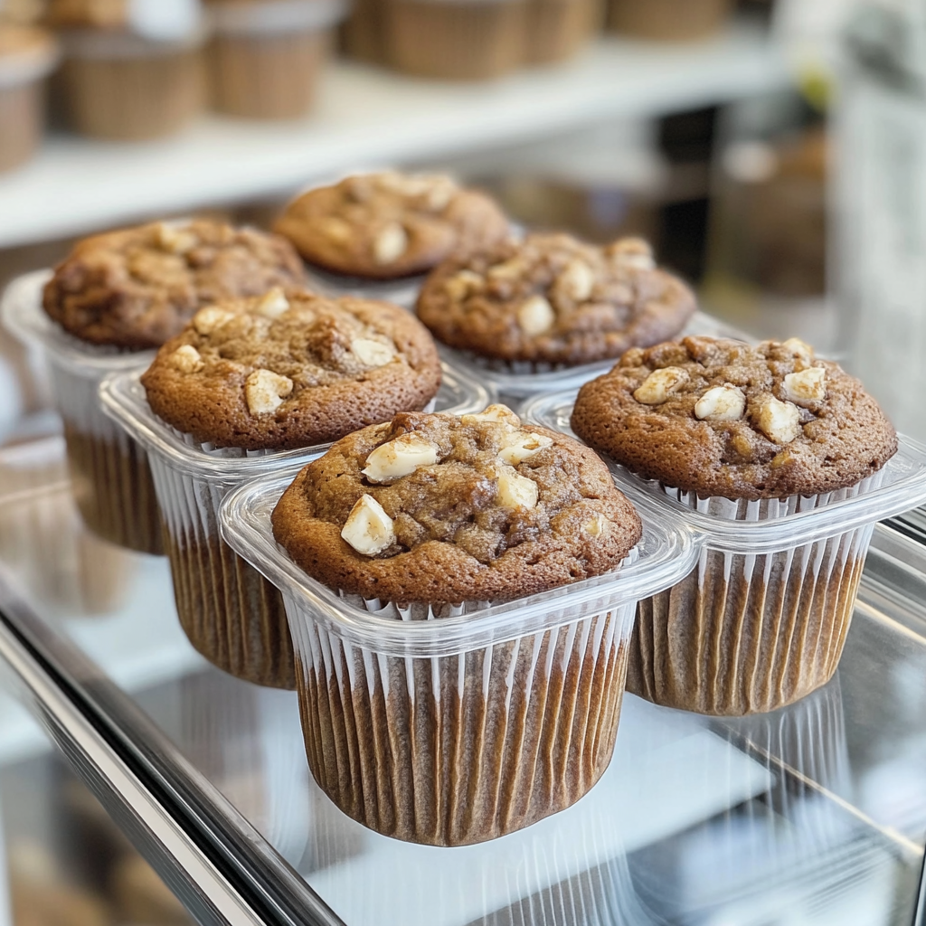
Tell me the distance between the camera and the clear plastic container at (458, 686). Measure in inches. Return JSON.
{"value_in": 14.3}
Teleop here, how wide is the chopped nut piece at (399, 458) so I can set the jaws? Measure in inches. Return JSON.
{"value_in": 0.3}
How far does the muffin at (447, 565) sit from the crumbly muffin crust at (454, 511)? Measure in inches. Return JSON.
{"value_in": 0.6}
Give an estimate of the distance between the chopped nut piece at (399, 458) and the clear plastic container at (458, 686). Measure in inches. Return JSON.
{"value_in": 1.8}
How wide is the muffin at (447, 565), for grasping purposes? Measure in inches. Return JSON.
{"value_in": 2.5}
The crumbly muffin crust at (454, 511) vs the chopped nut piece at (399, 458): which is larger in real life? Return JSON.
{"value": "crumbly muffin crust"}
